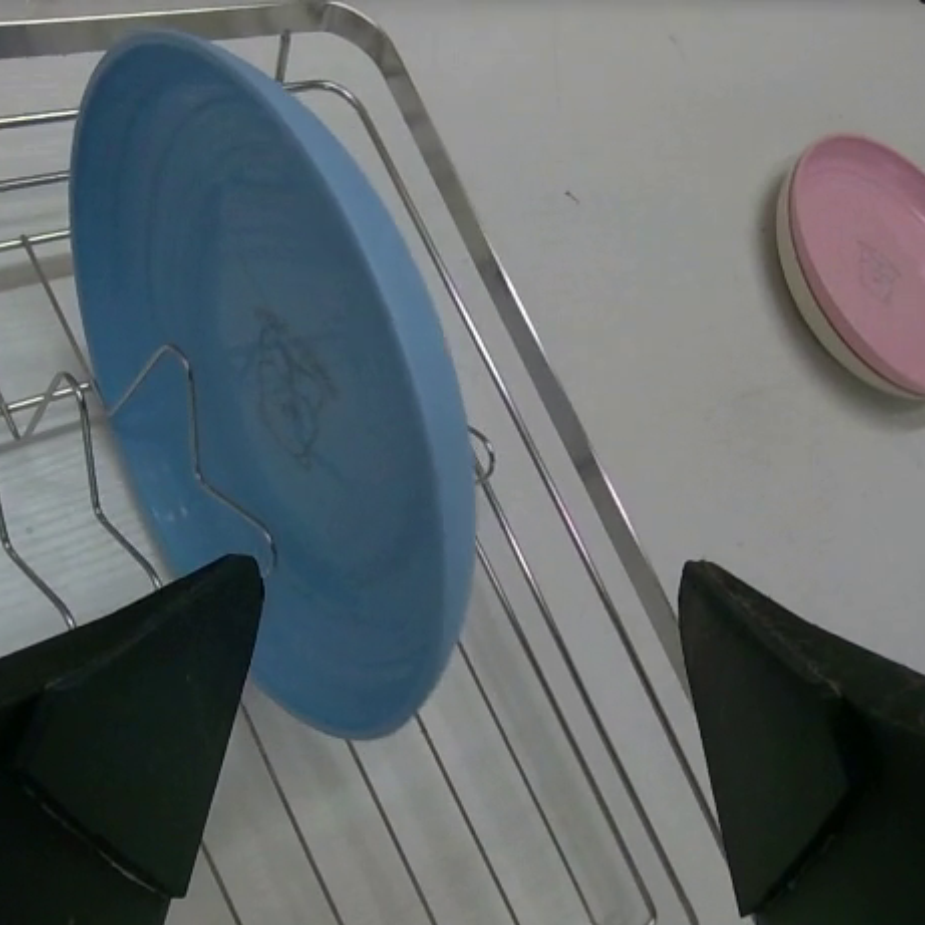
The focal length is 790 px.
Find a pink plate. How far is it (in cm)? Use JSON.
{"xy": [897, 269], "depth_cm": 57.2}
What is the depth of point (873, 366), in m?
0.498
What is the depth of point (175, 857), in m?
0.113
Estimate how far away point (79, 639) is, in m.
0.102
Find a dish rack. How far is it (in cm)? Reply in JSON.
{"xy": [492, 831], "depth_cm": 34.5}
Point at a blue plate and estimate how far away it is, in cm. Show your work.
Pixel: (233, 239)
Endpoints: (110, 52), (442, 669)
Apparent size = sqrt((442 - 110)**2 + (669 - 52)**2) = 701 px
Actual size ~ 17.8 cm
Distance from the camera = focal length * actual size / apparent size = 790 * 17.8 / 701 = 20.1 cm
